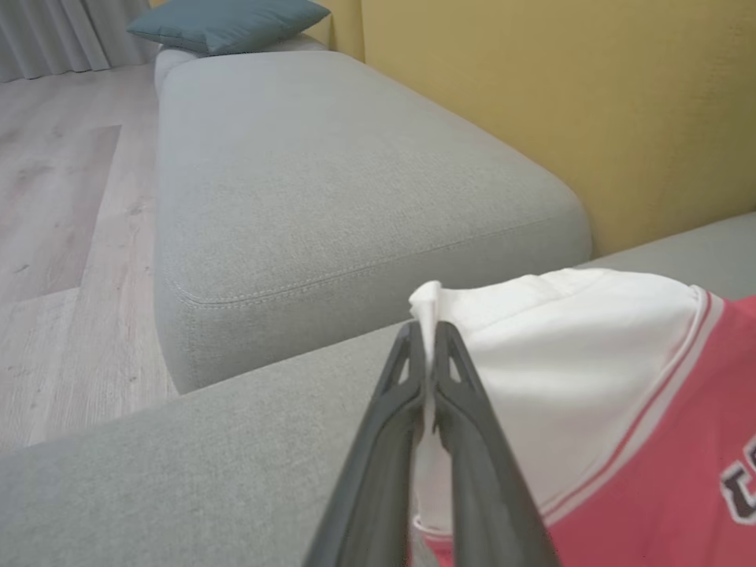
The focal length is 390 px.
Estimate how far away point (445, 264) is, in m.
0.44
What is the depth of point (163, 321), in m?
0.39
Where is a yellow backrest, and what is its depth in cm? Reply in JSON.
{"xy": [616, 103], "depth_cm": 50.8}
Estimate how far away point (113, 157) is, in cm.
139.2
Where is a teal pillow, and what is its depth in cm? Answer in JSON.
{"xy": [230, 24], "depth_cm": 110.7}
